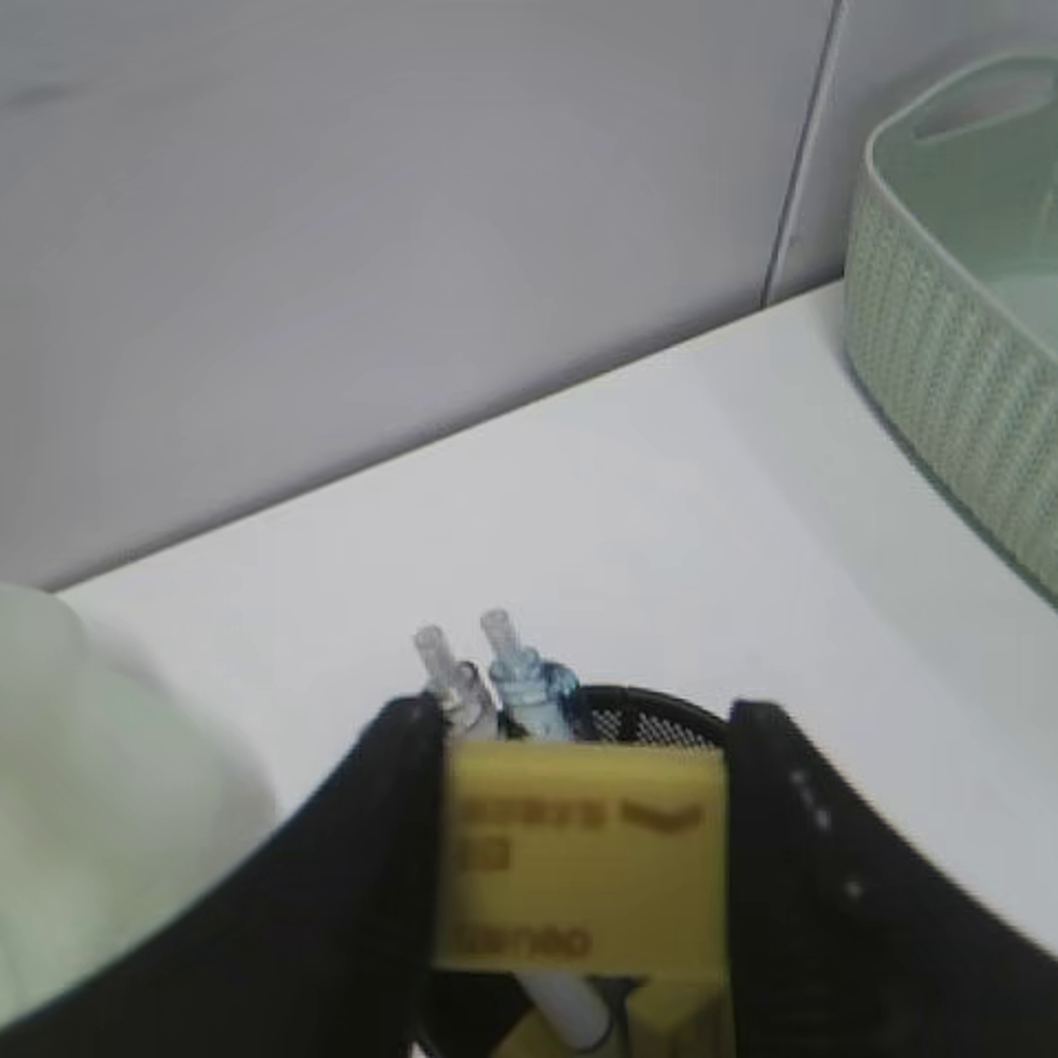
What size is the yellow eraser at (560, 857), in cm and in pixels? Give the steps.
Physical size: about 2.8 cm
Edges: (443, 853), (725, 865)
Apparent size = sqrt((725 - 443)^2 + (865 - 853)^2) = 282 px
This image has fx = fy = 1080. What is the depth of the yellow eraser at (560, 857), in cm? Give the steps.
Distance = focal length * physical size / apparent size = 1080 * 2.8 / 282 = 10.7 cm
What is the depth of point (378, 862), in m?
0.086
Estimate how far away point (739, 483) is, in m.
0.383
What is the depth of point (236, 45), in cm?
24.7
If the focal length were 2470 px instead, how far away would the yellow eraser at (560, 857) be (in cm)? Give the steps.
Distance = focal length * physical size / apparent size = 2470 * 2.8 / 282 = 24.5 cm
